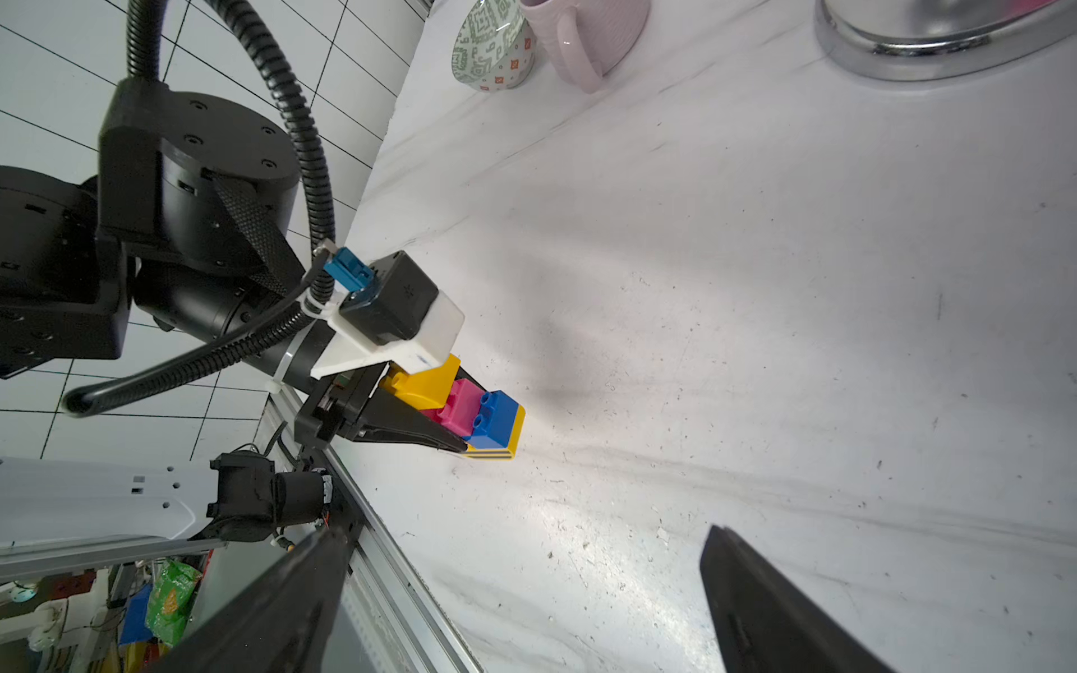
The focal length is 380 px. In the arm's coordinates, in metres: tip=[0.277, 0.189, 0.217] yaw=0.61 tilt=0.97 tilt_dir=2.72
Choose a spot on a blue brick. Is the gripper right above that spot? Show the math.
Blue brick: at (491, 426)
Going straight down, the gripper lands at: (708, 503)
Error right in the image ≈ -0.111 m
Error up in the image ≈ 0.044 m
Image right, in the arm's axes = (cos(yaw), sin(yaw)) = (cos(0.61), sin(0.61)) = (0.820, 0.573)
Image up, in the arm's axes = (-sin(yaw), cos(yaw)) = (-0.573, 0.820)
Move = error right · image right + error up · image up = -0.111 · (0.820, 0.573) + 0.044 · (-0.573, 0.820) = (-0.116, -0.028) m
Target = tip + move = (0.277, 0.189) + (-0.116, -0.028) = (0.161, 0.161) m
Length of the move = √((-0.116)² + (-0.028)²) = 0.119 m
Lined up (within 0.02 m)? 0.119 ≥ 0.02, so no
